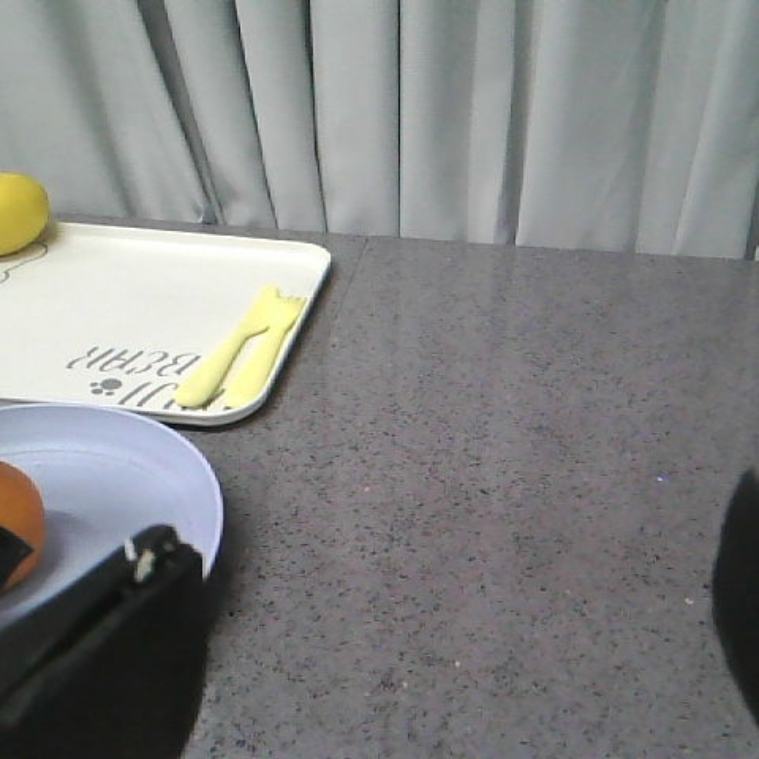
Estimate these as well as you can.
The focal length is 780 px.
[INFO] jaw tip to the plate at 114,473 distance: 14.6 in
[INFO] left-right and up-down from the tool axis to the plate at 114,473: 7.3 in to the left, 5.6 in down
